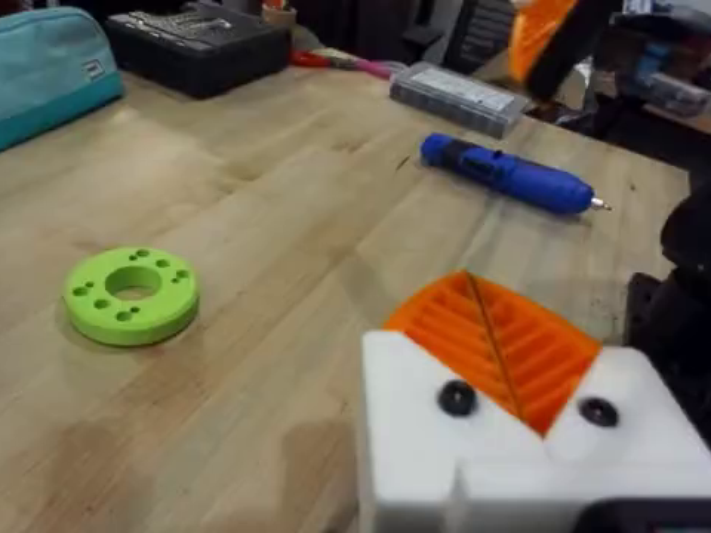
Is the spot at (x=366, y=182) nearer the camera than the spot at (x=341, y=89) is? True or false?
=> True
Calculate the distance from the screwdriver at (x=507, y=169) to the spot at (x=366, y=182). A rough figure will do. Spell it out.
=> Six inches
How far back from the screwdriver at (x=507, y=169) is the spot at (x=645, y=58) along the optical axis? A rough figure will do. Spell it out.
=> Forty-two inches
Work out how much farther the spot at (x=396, y=104) lies from the camera than the spot at (x=135, y=287) does. A rough figure will do. Spell it out.
=> Seventeen inches
Depth to the spot at (x=212, y=200), please. A rough figure will do. Spell it out.
=> Twenty inches
I'd like the distance from the camera to the spot at (x=569, y=271). A rough figure will do. Spell it out.
=> Twenty-one inches
